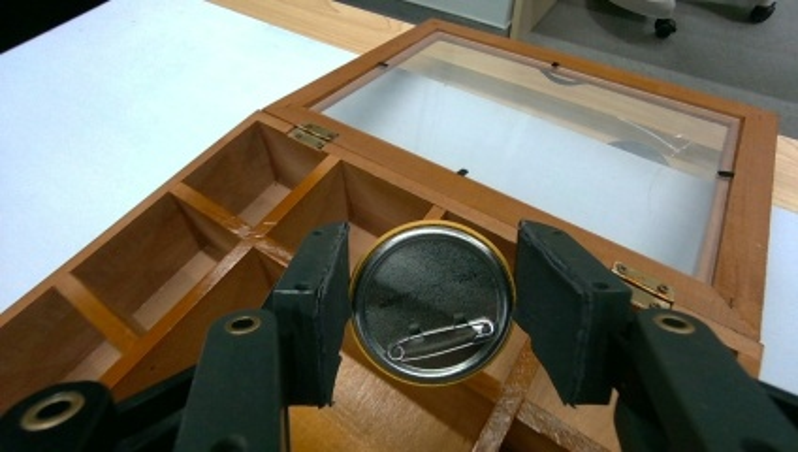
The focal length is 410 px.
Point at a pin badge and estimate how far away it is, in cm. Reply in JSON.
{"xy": [430, 304], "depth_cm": 9.3}
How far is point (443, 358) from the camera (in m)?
0.092
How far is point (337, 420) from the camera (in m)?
0.185
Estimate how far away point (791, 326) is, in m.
0.199
